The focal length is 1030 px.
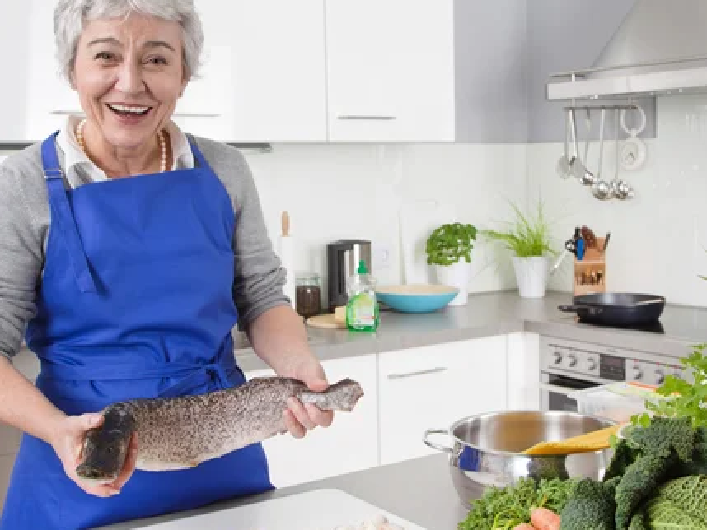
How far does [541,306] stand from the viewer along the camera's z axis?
3896 millimetres

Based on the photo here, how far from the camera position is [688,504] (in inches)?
42.9

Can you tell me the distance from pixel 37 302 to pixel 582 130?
9.19 ft

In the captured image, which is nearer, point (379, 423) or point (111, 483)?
point (111, 483)

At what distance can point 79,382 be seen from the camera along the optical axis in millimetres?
1775

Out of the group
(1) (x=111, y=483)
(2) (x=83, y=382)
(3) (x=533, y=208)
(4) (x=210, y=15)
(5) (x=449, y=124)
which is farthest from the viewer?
(3) (x=533, y=208)

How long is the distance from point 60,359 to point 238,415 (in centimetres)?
39

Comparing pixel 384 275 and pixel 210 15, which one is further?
pixel 384 275

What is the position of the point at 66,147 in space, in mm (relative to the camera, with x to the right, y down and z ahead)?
(-506, -208, 1831)

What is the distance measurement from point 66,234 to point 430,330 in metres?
1.83

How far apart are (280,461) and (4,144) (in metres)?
1.26

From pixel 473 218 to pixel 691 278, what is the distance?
935mm

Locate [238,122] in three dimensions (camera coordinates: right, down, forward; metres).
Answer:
(-0.36, -0.44, 3.19)

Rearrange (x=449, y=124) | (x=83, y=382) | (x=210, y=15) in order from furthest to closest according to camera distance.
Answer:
(x=449, y=124), (x=210, y=15), (x=83, y=382)

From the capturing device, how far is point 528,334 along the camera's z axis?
11.9 feet

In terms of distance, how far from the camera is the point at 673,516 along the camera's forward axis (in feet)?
3.55

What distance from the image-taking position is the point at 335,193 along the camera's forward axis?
12.8ft

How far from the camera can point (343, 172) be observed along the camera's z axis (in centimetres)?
393

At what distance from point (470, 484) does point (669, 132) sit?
260cm

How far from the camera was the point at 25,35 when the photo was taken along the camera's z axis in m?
2.83

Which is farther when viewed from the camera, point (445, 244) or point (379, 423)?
point (445, 244)

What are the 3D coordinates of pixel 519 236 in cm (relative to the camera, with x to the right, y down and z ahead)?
(69, -12, 424)

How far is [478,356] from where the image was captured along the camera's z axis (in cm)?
351
